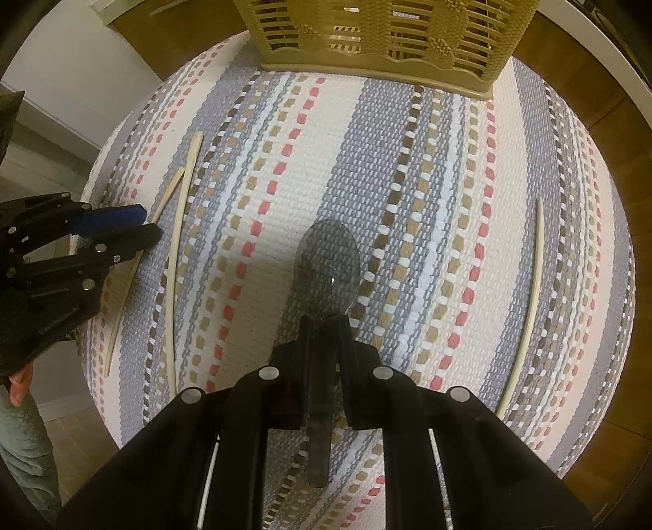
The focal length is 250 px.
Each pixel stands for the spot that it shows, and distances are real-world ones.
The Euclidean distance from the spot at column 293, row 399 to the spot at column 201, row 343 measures 7 cm.
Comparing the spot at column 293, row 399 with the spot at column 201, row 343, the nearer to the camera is the spot at column 293, row 399.
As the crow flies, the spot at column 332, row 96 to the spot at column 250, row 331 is 14 cm.
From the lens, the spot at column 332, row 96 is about 12 cm away.
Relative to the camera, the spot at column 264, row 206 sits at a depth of 12 cm.
